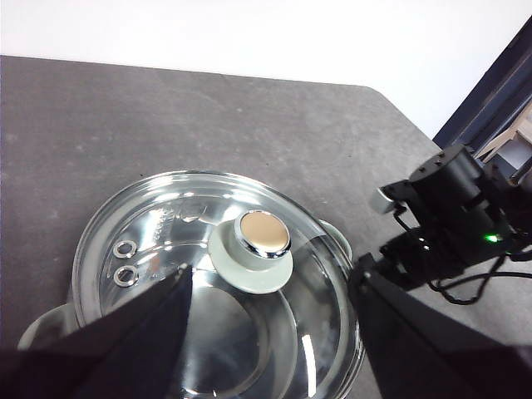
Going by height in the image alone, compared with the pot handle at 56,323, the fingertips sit higher.
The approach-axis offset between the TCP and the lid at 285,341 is 20 centimeters.
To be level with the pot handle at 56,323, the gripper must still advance 10 centimeters.
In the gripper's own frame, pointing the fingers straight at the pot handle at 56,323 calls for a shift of 15 centimeters left and 10 centimeters down.
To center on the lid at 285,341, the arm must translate right.
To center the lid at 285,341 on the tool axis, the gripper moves 1 centimeter right and 20 centimeters down.
